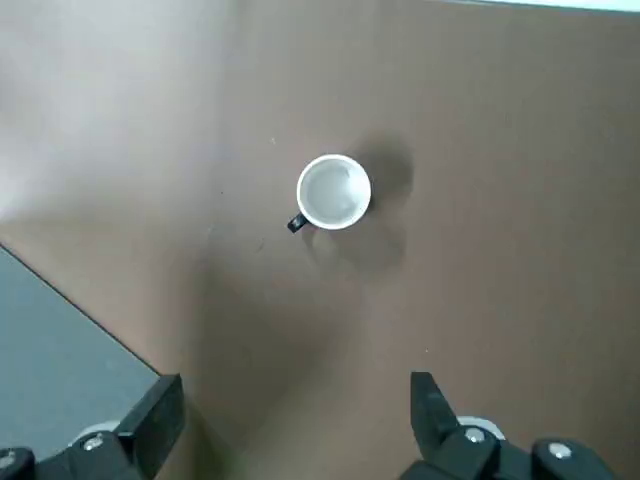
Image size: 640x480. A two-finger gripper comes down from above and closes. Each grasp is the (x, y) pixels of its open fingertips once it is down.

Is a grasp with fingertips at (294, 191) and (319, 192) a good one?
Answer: Yes

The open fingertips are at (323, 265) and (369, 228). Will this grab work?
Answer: No

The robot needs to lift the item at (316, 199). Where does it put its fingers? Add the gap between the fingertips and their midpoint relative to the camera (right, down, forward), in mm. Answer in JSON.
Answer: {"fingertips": [[323, 142], [331, 193]], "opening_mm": 69, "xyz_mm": [9, -100, 526]}

